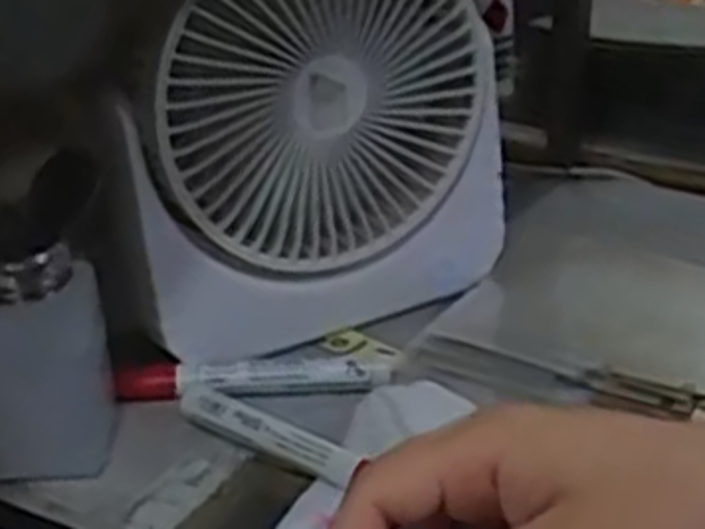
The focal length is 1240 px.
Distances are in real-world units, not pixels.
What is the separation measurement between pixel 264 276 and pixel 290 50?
0.350 ft

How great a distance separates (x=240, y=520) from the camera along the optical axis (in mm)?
501

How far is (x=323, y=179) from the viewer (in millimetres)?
590

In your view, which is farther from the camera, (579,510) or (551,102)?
(551,102)

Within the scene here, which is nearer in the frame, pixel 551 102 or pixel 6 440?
pixel 6 440

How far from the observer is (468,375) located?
587 mm

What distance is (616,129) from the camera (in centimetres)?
83.8

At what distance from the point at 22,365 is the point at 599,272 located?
1.013 feet

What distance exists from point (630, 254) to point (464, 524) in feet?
1.186

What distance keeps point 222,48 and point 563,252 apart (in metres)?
0.251

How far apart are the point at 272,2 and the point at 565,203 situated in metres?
0.294

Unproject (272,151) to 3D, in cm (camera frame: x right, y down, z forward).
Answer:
(-3.7, -5.2, 57.4)

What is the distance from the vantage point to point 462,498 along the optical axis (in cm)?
34.4

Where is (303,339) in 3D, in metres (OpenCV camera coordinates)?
(-0.024, 0.037, 0.617)

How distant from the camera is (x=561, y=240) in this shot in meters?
0.707

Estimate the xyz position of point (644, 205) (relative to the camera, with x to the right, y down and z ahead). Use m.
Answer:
(0.179, -0.036, 0.755)

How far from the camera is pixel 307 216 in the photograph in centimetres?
60.7

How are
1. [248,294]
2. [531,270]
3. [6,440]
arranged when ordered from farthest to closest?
[531,270], [248,294], [6,440]

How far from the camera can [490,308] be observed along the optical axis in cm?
64.1

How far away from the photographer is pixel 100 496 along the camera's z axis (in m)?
0.526

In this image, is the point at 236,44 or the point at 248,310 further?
the point at 248,310

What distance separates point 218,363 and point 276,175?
0.302ft

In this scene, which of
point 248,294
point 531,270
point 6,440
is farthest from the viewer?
point 531,270
